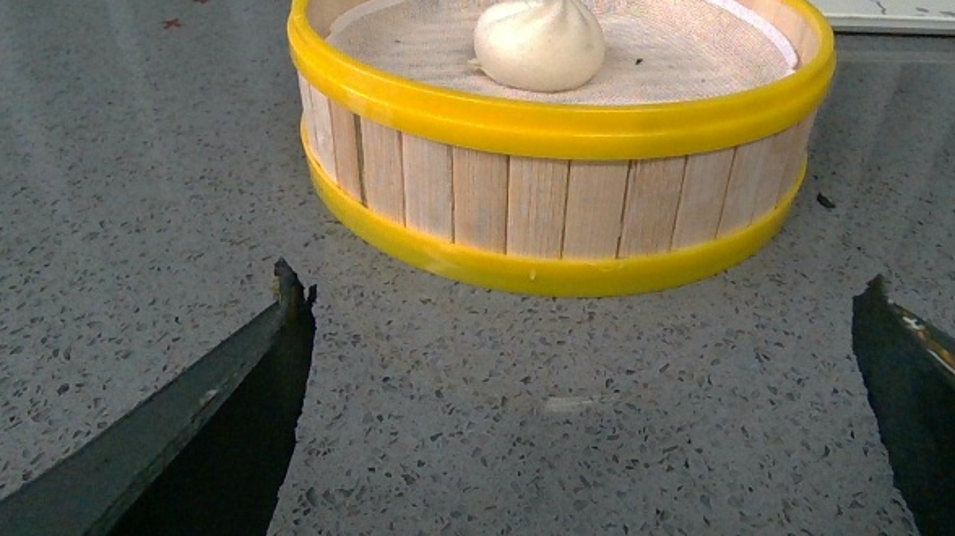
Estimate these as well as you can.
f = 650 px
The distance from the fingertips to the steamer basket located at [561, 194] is ninety-one millimetres.
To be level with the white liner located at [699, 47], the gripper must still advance two hundred thirty-nine millimetres.
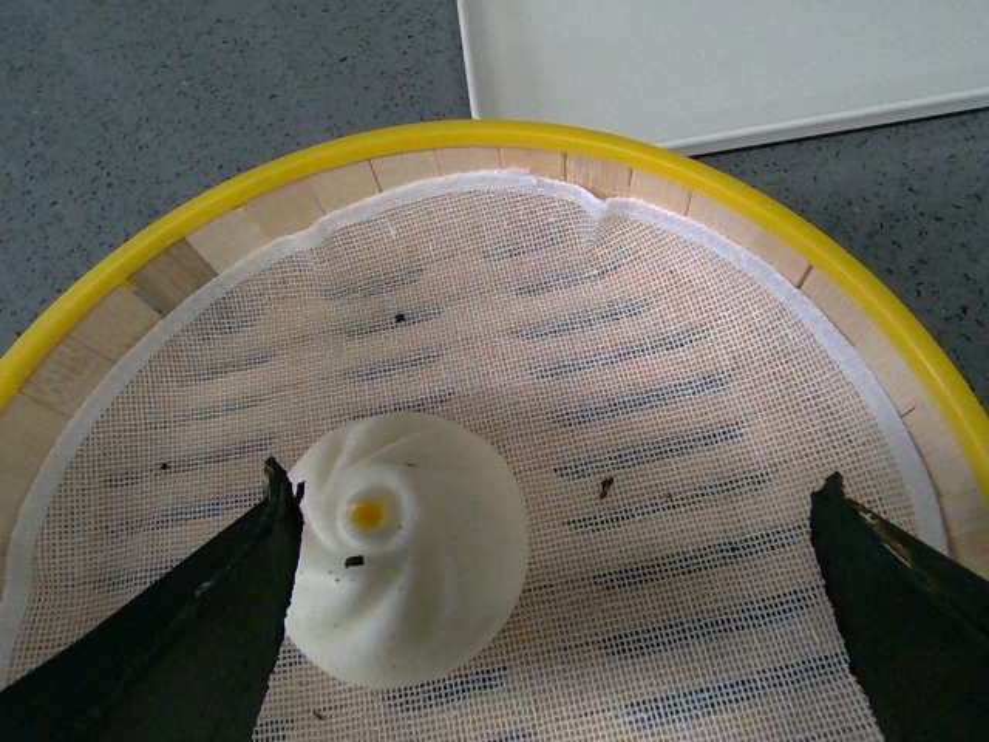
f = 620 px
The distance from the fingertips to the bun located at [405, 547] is twenty-nine millimetres.
